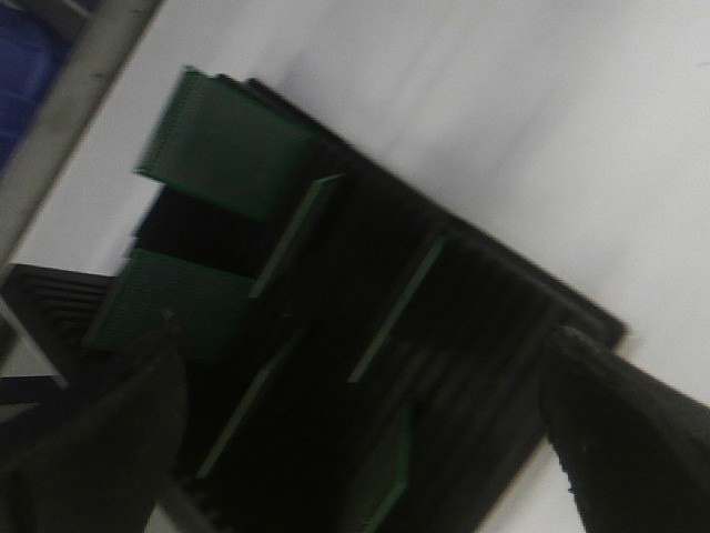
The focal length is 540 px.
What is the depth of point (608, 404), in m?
0.085
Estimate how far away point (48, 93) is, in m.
0.394
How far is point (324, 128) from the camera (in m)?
0.345
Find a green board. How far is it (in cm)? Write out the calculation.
Pixel: (220, 147)
Endpoints: (162, 116), (293, 182)
Size in pixels = √((293 - 162)² + (182 - 116)²) = 147 px
Real size ≈ 8.0 cm
Depth = focal length × real size / size in pixels = 540 × 8.0 / 147 = 29.4 cm
